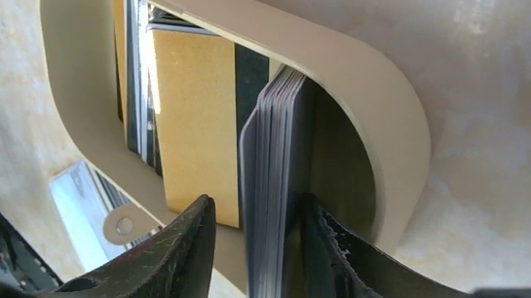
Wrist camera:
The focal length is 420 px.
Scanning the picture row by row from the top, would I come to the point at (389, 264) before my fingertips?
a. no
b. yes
a
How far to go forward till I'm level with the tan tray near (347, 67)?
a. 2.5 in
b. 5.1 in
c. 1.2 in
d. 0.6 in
d
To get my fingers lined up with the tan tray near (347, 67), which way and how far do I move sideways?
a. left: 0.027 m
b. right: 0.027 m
b
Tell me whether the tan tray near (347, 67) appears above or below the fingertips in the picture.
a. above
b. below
a
